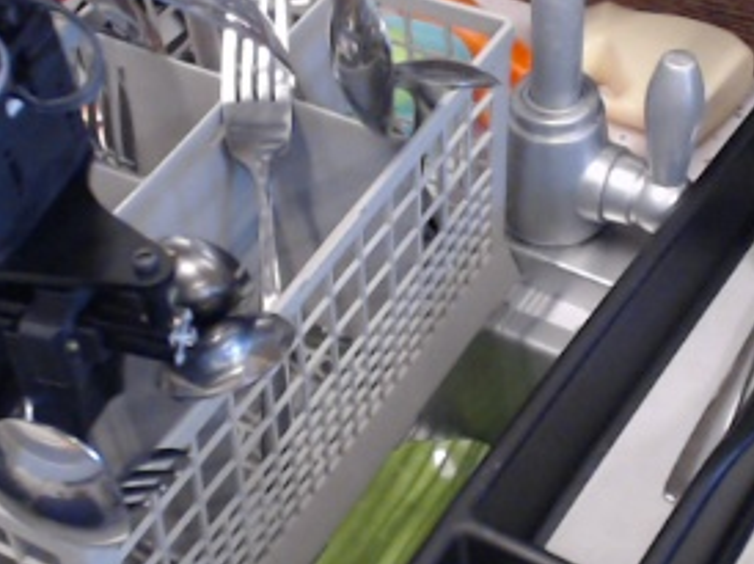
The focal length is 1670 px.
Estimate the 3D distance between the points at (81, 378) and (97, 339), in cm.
1.1
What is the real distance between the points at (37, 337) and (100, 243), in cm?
2.7
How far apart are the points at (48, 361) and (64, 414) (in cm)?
2.0
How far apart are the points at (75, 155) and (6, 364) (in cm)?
7.2
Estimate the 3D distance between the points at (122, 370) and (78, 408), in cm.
2.4
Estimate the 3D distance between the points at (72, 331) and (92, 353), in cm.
1.3
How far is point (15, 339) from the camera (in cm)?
39.2
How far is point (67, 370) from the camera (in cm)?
39.6
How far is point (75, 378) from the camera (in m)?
0.40
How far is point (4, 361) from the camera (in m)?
0.44
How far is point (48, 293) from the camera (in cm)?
39.1
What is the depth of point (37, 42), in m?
0.38
